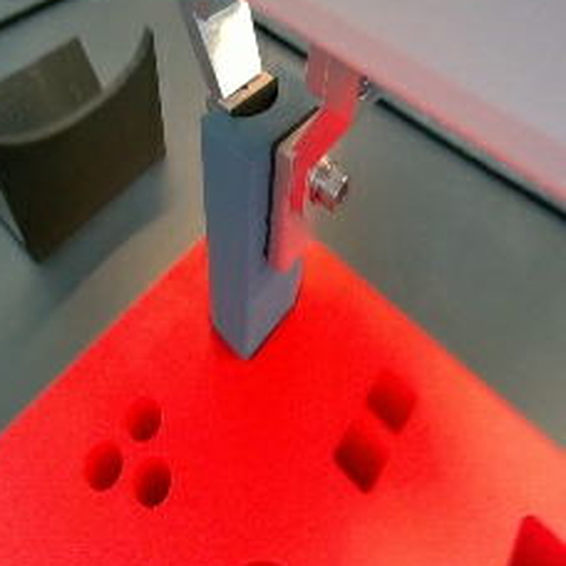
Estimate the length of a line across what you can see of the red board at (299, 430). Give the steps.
Physical size ~ 21.9 cm
Opposite edges: (8, 430), (534, 430)
Apparent size = 534 - 8 = 526 px
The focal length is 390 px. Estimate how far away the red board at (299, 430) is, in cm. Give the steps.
Depth = focal length * physical size / apparent size = 390 * 21.9 / 526 = 16.2 cm
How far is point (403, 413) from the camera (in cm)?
17.6
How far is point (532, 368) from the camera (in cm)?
23.4
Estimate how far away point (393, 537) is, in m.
0.143
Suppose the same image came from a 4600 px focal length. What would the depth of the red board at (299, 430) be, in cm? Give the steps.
Depth = focal length * physical size / apparent size = 4600 * 21.9 / 526 = 191.5 cm
